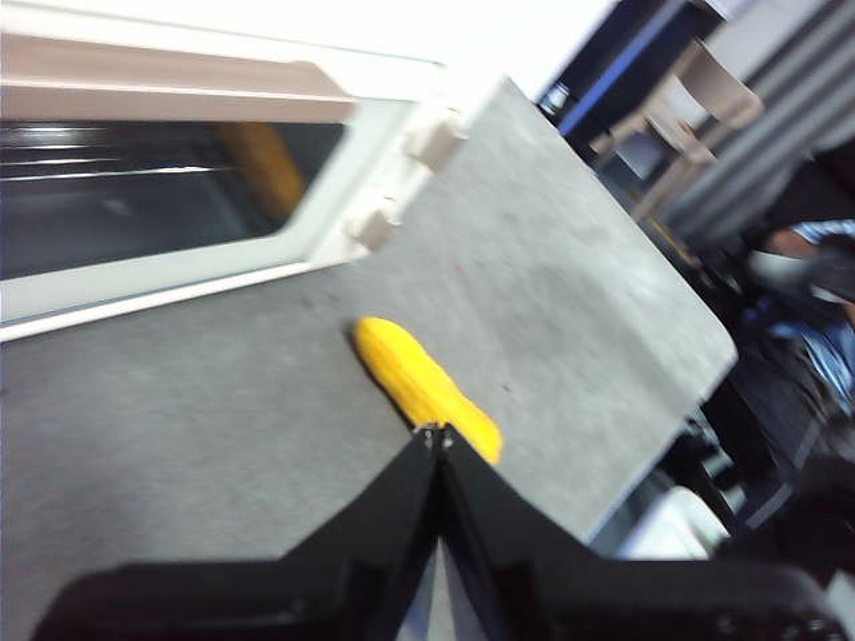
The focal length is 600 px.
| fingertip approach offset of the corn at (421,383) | 25.9 cm. |
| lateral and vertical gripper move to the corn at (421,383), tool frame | Left: 1.2 cm, then down: 11.0 cm. |
